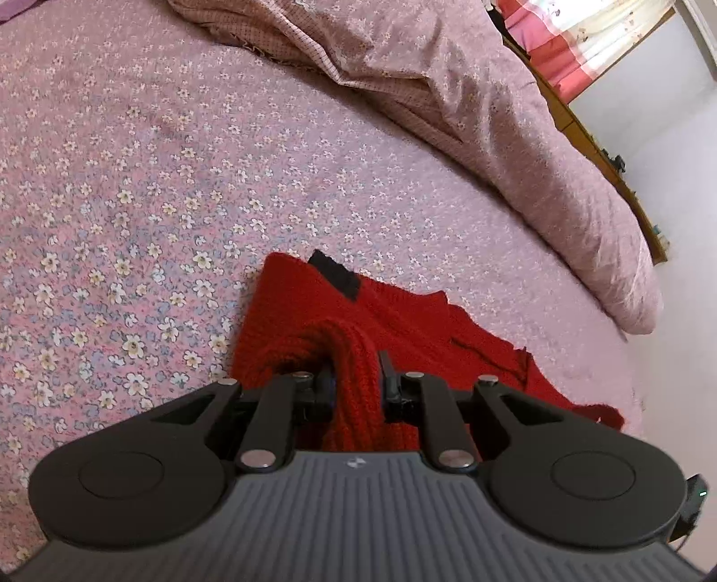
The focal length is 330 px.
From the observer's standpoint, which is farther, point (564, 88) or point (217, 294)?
point (564, 88)

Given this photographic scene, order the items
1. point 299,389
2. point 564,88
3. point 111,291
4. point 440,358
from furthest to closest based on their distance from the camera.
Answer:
1. point 564,88
2. point 440,358
3. point 111,291
4. point 299,389

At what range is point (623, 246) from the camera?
60.5cm

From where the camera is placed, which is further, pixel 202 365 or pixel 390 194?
pixel 390 194

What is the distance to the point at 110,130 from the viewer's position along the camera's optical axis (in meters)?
0.181

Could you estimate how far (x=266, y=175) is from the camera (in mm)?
256

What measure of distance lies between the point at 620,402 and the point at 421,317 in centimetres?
58.9

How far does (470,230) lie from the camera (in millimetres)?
411

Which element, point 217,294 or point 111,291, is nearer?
point 111,291

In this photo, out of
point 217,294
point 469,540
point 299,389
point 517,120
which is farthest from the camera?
point 517,120

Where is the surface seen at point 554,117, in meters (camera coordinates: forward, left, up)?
(1.798, -1.328, 1.116)

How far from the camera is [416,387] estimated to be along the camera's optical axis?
101 mm

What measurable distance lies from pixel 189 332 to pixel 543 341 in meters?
0.419

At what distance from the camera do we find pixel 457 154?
0.470 m

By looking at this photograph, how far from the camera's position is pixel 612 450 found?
2.02 inches

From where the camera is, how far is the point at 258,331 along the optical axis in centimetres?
15.8

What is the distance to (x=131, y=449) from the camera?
5.4 cm

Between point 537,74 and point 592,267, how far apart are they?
184.0 centimetres

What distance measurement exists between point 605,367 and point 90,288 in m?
0.755

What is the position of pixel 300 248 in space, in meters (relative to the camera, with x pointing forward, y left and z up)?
(0.238, 0.042, 0.023)

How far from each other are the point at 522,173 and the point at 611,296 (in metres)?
0.428

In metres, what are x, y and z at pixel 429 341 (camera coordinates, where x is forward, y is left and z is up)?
(0.250, -0.054, -0.046)

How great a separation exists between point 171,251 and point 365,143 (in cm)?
26.7
